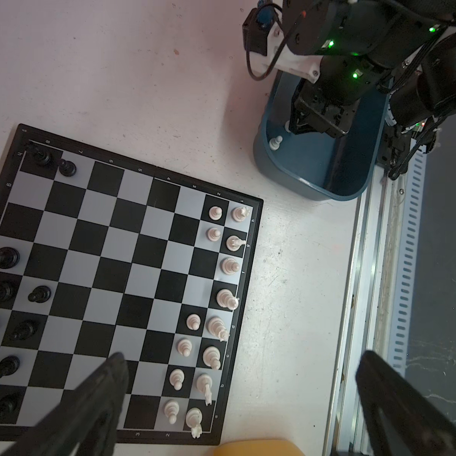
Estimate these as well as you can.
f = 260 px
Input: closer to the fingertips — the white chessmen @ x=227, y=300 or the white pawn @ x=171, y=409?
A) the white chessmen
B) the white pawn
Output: A)
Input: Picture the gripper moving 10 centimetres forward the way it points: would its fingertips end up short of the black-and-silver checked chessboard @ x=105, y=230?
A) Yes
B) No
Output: A)
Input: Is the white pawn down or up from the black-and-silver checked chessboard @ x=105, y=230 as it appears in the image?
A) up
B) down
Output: B)
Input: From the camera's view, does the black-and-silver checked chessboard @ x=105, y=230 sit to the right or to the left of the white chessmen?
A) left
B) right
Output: A)
